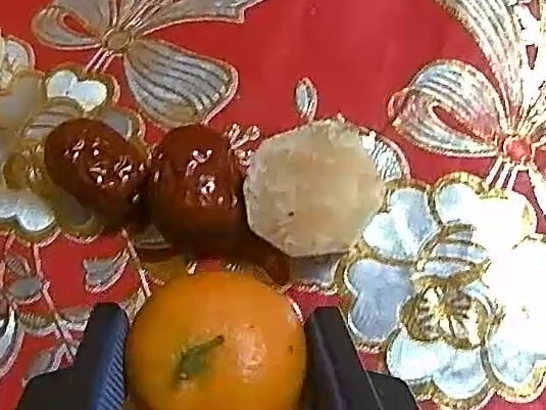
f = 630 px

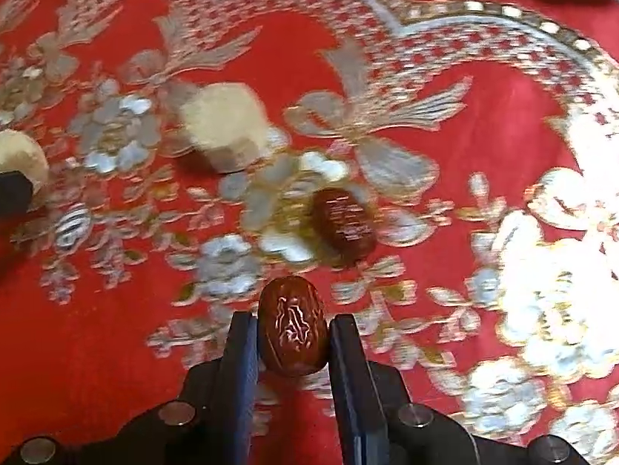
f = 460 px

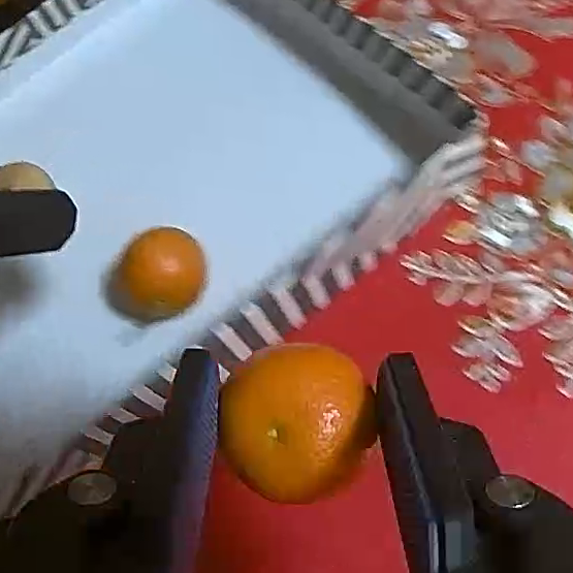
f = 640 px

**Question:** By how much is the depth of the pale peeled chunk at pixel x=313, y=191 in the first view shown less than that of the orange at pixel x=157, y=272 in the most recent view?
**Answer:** 9.4 cm

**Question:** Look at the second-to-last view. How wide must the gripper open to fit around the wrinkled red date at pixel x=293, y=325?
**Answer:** around 1.8 cm

